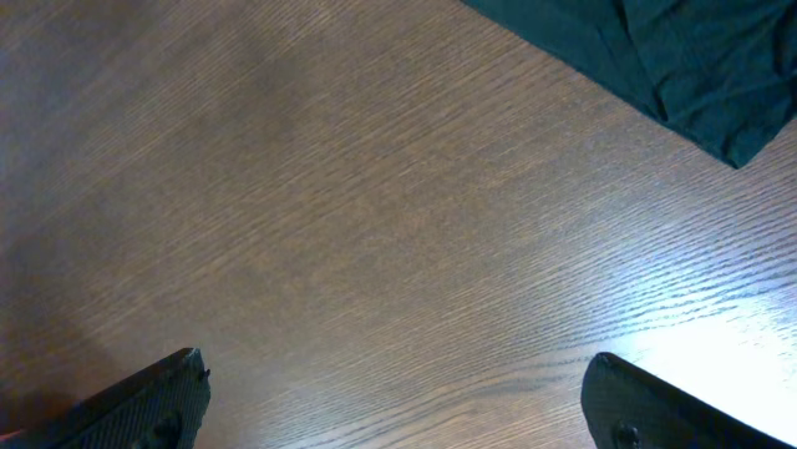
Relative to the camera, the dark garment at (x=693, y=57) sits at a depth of 8.8 in.
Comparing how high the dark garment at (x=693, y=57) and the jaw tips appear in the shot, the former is higher.
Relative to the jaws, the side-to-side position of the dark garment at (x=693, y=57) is 6.5 in to the right.
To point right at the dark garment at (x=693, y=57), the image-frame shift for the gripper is up.
